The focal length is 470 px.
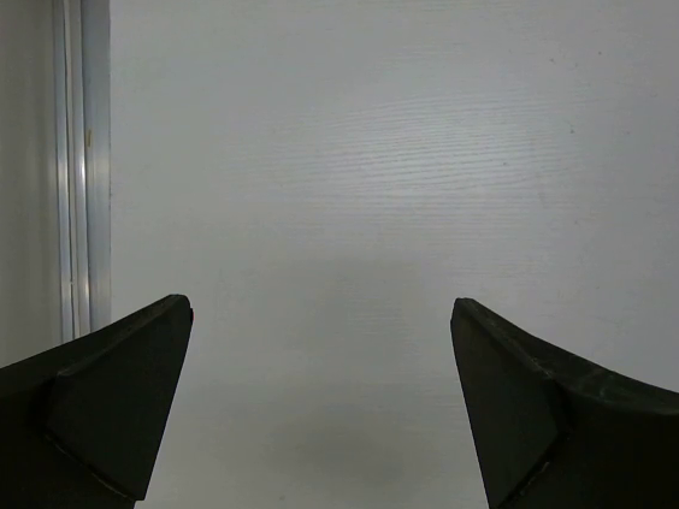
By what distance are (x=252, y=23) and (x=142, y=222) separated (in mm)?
198

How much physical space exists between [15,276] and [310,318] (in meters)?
0.26

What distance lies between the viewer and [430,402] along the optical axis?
38.8 centimetres

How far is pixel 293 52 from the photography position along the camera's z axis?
0.40 meters

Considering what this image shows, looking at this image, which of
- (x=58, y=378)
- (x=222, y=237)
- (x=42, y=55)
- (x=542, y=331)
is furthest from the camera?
(x=42, y=55)

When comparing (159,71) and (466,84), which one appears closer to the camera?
(466,84)

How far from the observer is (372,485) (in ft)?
1.29

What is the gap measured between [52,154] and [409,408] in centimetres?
39.5

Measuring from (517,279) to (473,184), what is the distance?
85 mm

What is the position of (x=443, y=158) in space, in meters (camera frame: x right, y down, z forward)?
(0.086, -0.079, 0.389)

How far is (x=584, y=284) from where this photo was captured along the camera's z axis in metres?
0.38

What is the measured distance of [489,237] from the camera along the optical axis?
38.5 cm

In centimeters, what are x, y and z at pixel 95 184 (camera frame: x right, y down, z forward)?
(-22.3, -6.4, 42.7)

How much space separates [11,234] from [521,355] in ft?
1.49

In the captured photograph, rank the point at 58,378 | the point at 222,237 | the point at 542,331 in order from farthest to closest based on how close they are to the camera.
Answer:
the point at 222,237 → the point at 542,331 → the point at 58,378

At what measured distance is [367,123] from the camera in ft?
1.30

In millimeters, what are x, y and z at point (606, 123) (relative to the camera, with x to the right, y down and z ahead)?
(213, -105, 377)

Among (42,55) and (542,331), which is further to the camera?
(42,55)

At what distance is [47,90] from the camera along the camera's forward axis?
0.44m

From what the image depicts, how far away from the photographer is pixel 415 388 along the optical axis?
0.39 meters

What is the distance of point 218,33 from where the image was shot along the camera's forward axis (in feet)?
1.34

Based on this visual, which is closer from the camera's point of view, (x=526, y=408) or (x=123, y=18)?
(x=526, y=408)

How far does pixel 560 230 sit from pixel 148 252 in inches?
13.69
